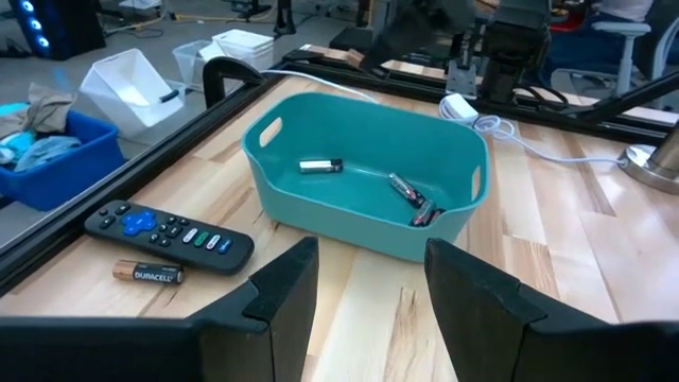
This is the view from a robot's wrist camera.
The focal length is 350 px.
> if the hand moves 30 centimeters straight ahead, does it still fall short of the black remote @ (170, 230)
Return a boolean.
False
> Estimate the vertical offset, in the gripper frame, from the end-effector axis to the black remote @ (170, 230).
Down by 6.6 centimeters
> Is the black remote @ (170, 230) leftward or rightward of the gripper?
left
